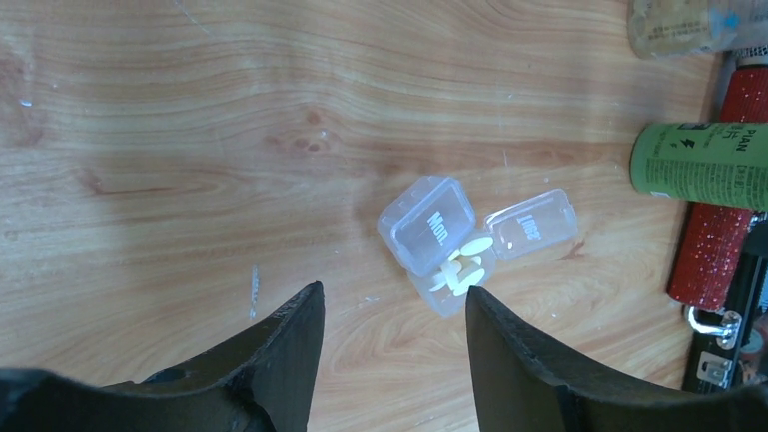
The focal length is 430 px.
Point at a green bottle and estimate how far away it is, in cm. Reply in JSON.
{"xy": [739, 165], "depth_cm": 24.1}
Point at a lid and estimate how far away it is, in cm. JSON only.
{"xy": [530, 225], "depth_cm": 20.1}
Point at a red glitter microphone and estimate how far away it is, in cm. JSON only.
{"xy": [763, 82], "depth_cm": 30.6}
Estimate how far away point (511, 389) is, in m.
0.09
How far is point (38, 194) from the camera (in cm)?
13.0
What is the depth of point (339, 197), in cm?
18.4
